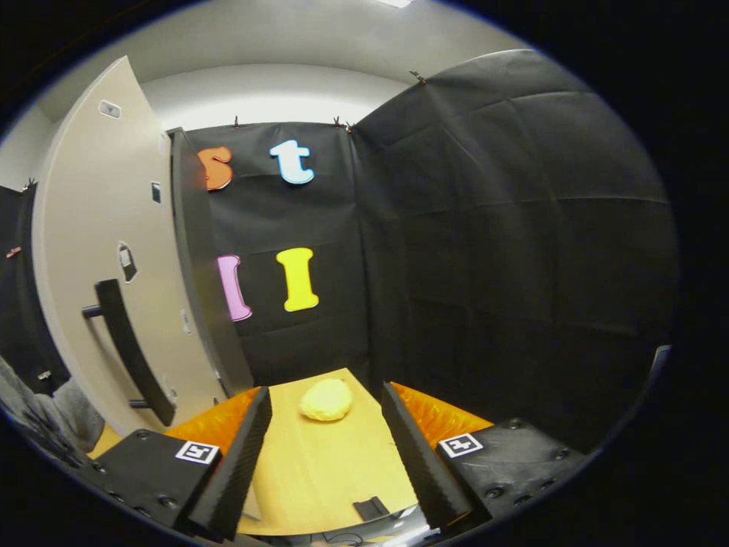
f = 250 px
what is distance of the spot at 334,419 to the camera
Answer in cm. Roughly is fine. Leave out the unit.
54
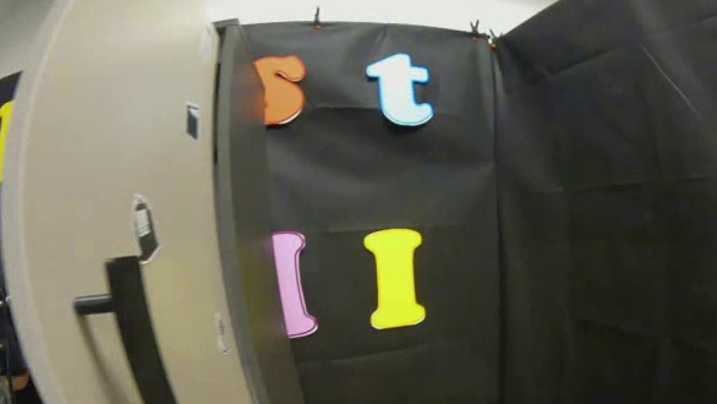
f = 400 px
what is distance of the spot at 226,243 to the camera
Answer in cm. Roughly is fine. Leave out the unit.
40
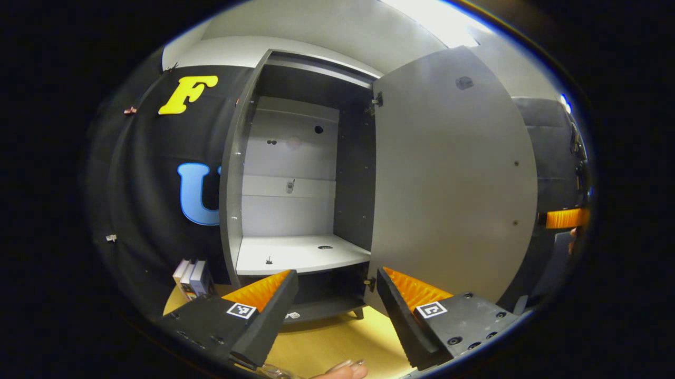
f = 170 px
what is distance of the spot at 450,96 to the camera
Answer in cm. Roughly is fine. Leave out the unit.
22
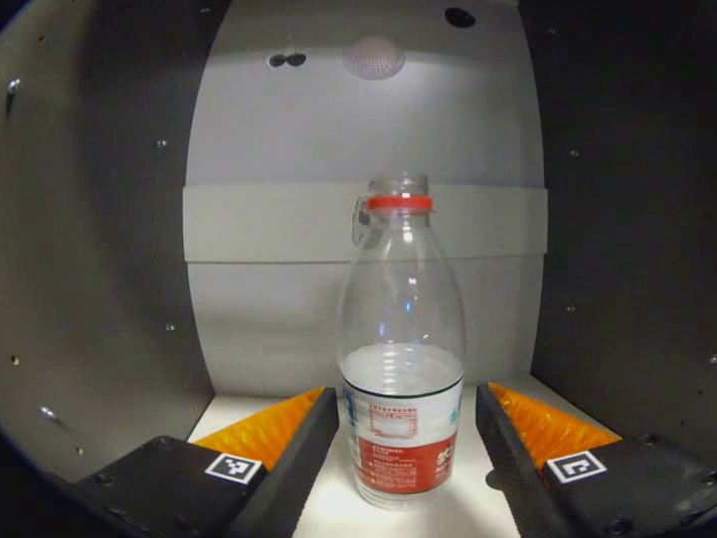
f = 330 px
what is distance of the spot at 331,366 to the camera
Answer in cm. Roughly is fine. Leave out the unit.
30
